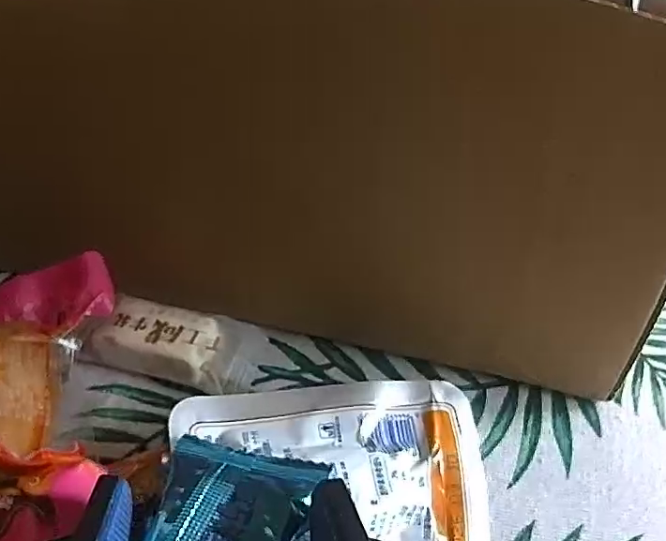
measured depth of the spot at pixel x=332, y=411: 14.3 cm
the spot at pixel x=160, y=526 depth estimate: 10.2 cm
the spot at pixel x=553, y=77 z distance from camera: 12.2 cm
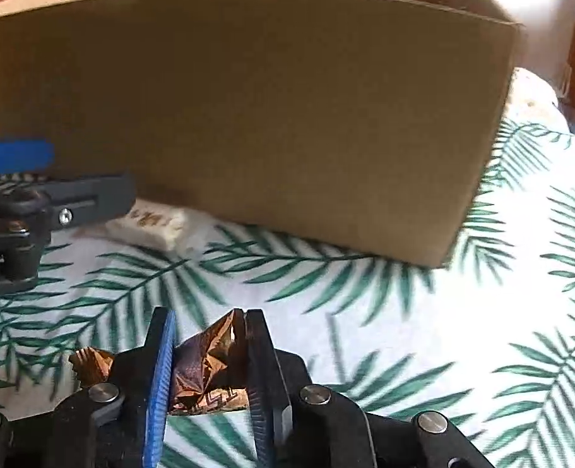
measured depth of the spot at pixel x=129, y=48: 13.7 cm
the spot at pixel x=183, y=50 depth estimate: 13.4 cm
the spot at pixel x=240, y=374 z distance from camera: 10.9 cm
